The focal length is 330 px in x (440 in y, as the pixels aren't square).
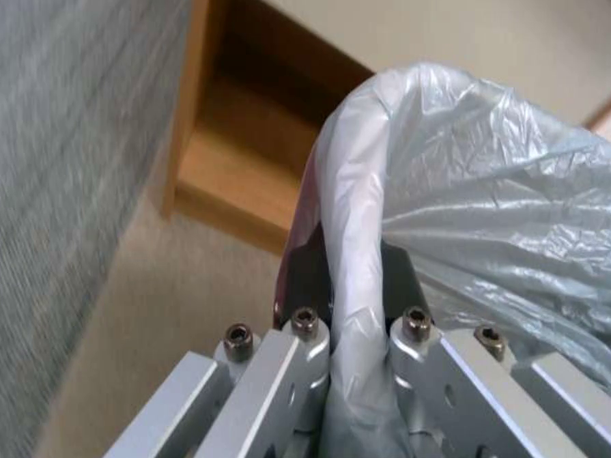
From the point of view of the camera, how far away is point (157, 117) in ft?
1.764

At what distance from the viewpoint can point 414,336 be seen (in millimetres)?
87

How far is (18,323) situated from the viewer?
13.57 inches

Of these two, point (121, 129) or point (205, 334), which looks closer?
point (205, 334)

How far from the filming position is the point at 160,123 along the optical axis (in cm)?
53.5

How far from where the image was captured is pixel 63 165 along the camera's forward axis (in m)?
0.437

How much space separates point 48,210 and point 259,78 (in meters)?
0.344

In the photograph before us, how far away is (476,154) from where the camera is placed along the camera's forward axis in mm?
148

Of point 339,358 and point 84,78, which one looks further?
point 84,78

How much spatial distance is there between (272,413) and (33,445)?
1.195 ft

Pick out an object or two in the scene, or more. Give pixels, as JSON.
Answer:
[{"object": "bag", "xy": [503, 194]}]

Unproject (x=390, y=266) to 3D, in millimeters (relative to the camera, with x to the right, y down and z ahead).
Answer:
(29, 10, 115)

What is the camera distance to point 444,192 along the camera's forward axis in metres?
0.160

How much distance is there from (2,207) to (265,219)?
301 millimetres

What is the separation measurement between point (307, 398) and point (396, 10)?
272 mm

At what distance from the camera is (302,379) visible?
8.4 centimetres

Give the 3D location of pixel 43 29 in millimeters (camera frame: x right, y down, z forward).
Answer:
(-398, -228, 513)

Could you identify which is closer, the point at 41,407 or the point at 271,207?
the point at 41,407
